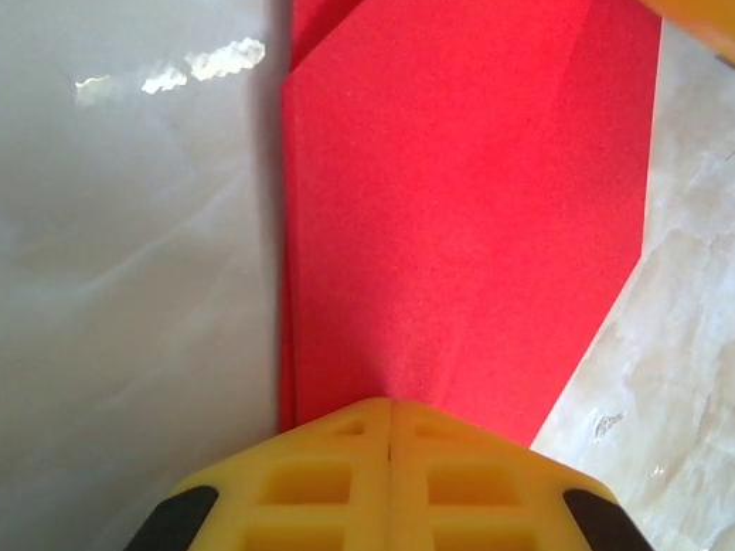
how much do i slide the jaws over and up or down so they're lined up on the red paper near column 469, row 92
right by 1.2 cm, up by 5.2 cm
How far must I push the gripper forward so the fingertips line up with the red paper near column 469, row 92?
~2.1 cm
